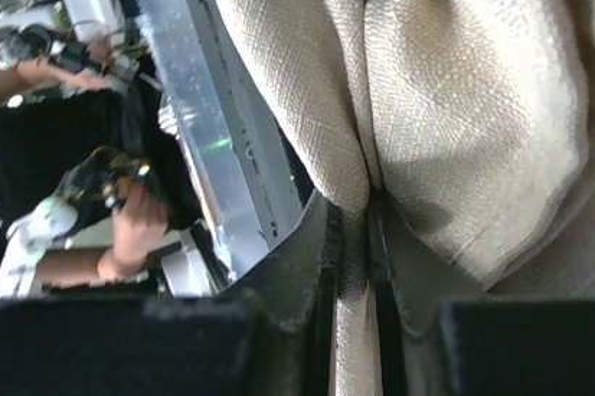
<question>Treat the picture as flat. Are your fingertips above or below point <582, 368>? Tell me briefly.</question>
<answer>The fingertips appear above point <582, 368> in the picture.</answer>
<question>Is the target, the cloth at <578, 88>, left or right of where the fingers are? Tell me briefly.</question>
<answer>Relative to the end effector, the cloth at <578, 88> falls on the right.</answer>
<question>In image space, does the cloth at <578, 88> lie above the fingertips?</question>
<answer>Yes.</answer>
